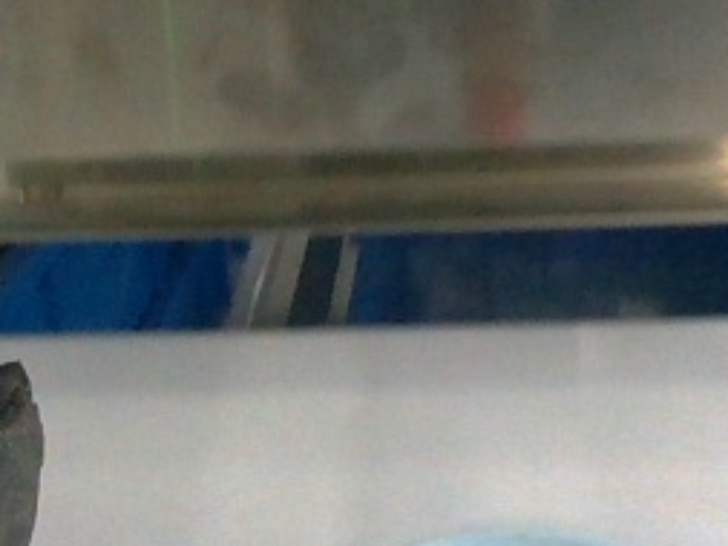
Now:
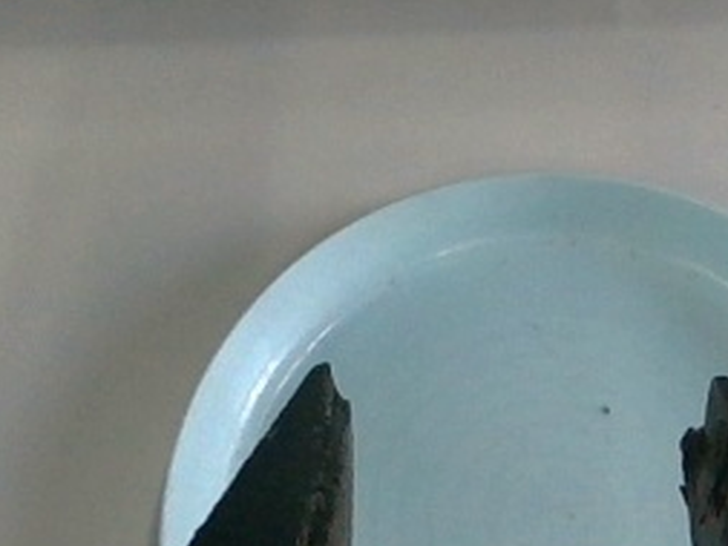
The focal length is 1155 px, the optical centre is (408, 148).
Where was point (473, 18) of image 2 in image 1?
[448, 374]
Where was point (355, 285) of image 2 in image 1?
out of view
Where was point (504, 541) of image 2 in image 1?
out of view
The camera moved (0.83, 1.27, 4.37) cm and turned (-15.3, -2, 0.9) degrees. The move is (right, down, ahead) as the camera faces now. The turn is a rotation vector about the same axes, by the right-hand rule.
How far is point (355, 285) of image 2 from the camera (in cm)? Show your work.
Same point in image 1: out of view, so can't triangulate
Estimated depth ≈ 32.3 cm
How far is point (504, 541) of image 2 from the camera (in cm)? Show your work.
Same point in image 1: out of view, so can't triangulate
Estimated depth ≈ 28.1 cm
